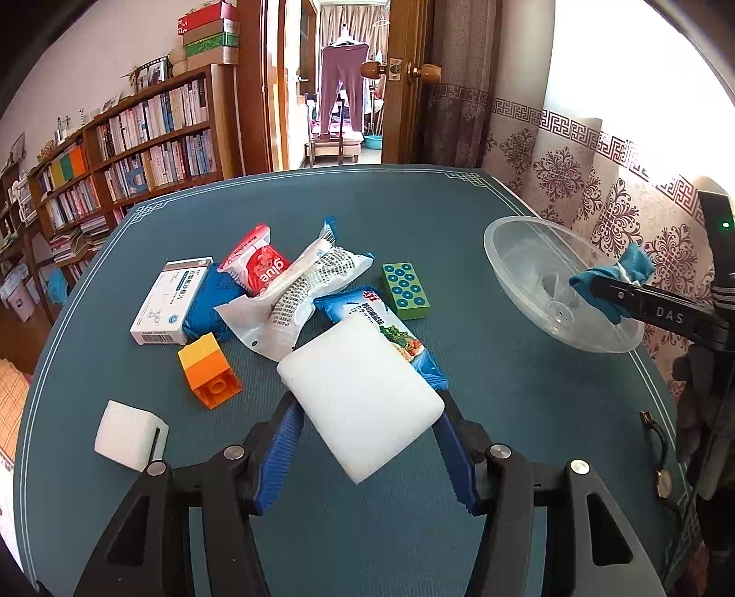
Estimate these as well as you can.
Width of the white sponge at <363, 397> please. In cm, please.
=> 4.2 cm
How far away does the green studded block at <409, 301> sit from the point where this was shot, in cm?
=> 23.7 cm
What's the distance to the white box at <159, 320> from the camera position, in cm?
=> 20.2 cm
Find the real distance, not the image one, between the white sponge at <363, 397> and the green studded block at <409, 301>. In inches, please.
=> 5.8 in
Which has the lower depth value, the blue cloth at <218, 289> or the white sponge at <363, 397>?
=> the white sponge
